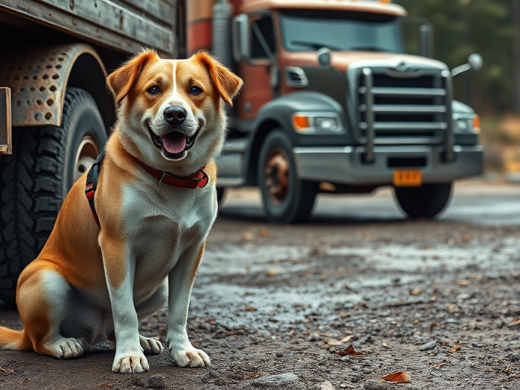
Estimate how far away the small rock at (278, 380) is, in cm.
295.7
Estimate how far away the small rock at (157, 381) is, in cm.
285.4
